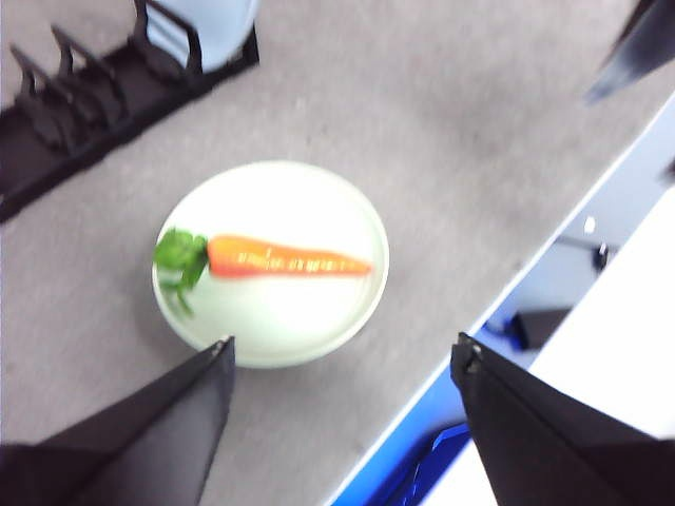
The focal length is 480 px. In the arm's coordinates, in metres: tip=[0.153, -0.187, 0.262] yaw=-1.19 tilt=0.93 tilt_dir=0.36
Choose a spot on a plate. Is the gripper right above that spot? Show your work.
Plate: at (287, 320)
Spot straight below the gripper: (336, 482)
Offset right in the picture ≈ -0.042 m
Offset up in the picture ≈ 0.123 m
Picture right, in the arm's axes = (cos(yaw), sin(yaw)) = (cos(-1.19), sin(-1.19)) = (0.372, -0.928)
Picture up, in the arm's axes = (-sin(yaw), cos(yaw)) = (0.928, 0.372)
Move = offset right * picture right + offset up * picture up = -0.042 * (0.372, -0.928) + 0.123 * (0.928, 0.372) = (0.099, 0.085) m
New position = tip + move = (0.153, -0.187) + (0.099, 0.085) = (0.252, -0.102) m
Length of the move = sqrt(0.099^2 + 0.085^2) = 0.130 m
Lined up (within 0.02 m)? 0.130 >= 0.02, so no
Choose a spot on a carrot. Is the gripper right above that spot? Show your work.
Carrot: at (184, 253)
Spot straight below the gripper: (336, 482)
Offset right in the picture ≈ -0.131 m
Offset up in the picture ≈ 0.171 m
Picture right, in the arm's axes = (cos(yaw), sin(yaw)) = (cos(-1.19), sin(-1.19)) = (0.372, -0.928)
Picture up, in the arm's axes = (-sin(yaw), cos(yaw)) = (0.928, 0.372)
Move = offset right * picture right + offset up * picture up = -0.131 * (0.372, -0.928) + 0.171 * (0.928, 0.372) = (0.110, 0.185) m
New position = tip + move = (0.153, -0.187) + (0.110, 0.185) = (0.263, -0.002) m
Length of the move = sqrt(0.110^2 + 0.185^2) = 0.215 m
Lined up (within 0.02 m)? 0.215 >= 0.02, so no
